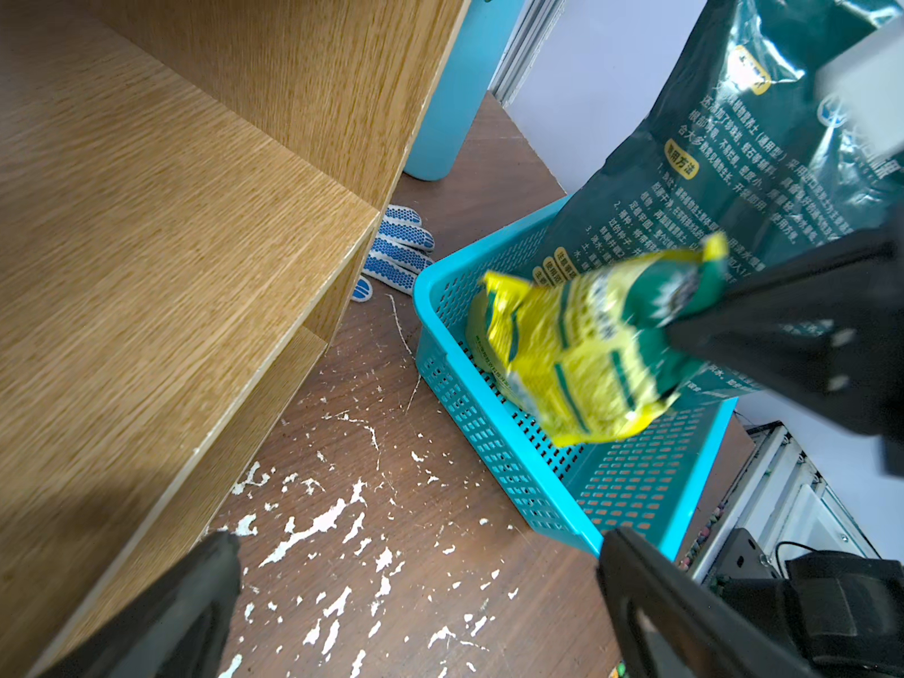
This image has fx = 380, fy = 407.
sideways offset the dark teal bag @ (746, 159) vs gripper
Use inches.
right by 7.8
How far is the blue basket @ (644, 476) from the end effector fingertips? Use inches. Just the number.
12.9
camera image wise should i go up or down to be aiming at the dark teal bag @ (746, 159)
up
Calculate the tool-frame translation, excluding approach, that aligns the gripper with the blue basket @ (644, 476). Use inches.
right by 8.2 / down by 6.8
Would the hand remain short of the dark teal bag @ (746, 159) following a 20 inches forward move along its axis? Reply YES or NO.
NO
